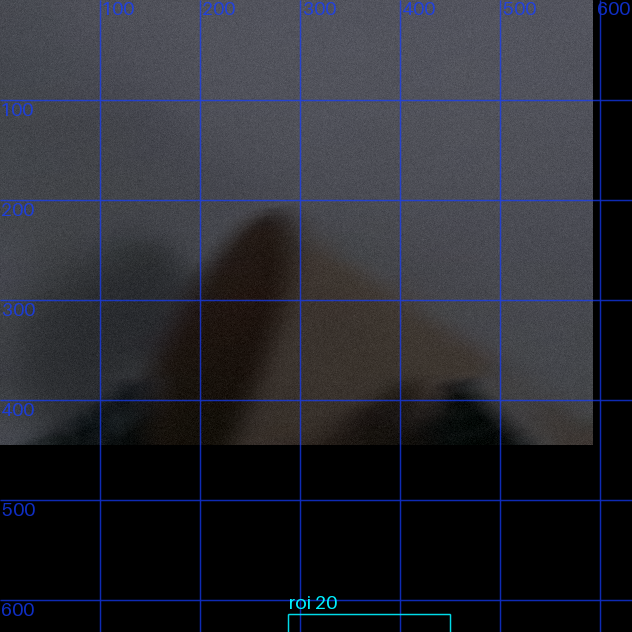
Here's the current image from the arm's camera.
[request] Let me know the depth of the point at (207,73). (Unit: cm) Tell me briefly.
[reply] About 19.8 cm from the camera.
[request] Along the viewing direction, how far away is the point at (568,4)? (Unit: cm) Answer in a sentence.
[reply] The point at (568,4) sits about 21.5 cm away.
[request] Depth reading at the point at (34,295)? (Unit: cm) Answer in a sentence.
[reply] It's roughly 18.6 cm from the lens.
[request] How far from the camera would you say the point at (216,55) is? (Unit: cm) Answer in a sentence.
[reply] It's roughly 19.8 cm from the lens.
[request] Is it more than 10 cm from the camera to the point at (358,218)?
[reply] yep
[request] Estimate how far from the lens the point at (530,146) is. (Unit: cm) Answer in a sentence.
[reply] It's roughly 21.1 cm from the lens.
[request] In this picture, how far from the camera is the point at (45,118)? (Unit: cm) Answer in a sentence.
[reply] That's 19.0 cm.
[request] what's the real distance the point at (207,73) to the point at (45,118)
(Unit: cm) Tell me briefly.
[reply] Somewhere around 4.0 cm.
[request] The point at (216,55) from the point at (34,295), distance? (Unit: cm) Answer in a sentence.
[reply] That's roughly 7.2 cm.
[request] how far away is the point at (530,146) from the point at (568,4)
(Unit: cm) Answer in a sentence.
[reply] The distance is about 3.6 cm.
